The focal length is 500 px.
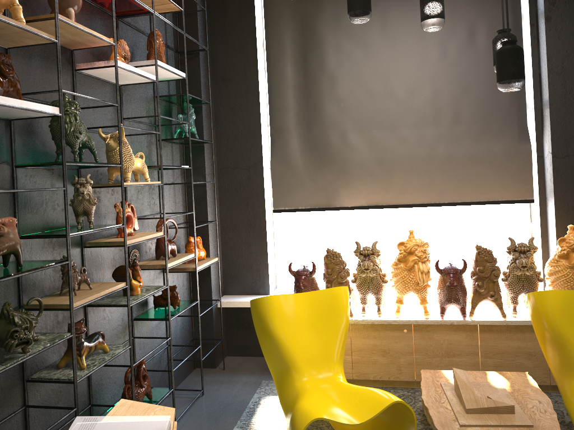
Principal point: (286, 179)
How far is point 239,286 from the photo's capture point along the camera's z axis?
4.53 m

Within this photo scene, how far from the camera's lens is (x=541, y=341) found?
2.88 meters

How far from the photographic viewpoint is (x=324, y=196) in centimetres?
438

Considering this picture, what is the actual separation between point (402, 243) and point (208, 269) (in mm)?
1686

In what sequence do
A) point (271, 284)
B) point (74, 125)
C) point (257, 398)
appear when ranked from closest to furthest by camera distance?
1. point (74, 125)
2. point (257, 398)
3. point (271, 284)

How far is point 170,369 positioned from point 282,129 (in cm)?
218

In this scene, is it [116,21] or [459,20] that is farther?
[459,20]

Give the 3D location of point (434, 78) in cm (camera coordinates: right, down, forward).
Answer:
(124, -85, 417)

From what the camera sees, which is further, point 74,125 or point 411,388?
point 411,388

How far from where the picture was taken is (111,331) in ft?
10.0

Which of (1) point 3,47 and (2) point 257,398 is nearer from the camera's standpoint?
(1) point 3,47

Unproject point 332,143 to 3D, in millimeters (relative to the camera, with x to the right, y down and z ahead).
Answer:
(393, -314, 4315)

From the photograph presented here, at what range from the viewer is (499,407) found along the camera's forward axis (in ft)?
8.44

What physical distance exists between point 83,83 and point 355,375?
9.09 ft

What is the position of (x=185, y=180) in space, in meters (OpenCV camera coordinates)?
(-0.87, 0.01, 4.27)

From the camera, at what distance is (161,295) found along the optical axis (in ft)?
11.6

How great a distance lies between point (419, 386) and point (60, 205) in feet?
9.11

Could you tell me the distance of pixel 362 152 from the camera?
168 inches

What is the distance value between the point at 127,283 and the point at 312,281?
1.47m

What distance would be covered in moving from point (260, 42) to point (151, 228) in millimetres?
2032

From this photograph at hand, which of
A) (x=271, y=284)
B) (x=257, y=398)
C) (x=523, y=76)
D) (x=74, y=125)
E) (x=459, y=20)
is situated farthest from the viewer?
(x=271, y=284)

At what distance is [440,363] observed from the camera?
11.8 ft

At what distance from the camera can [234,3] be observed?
4510 mm
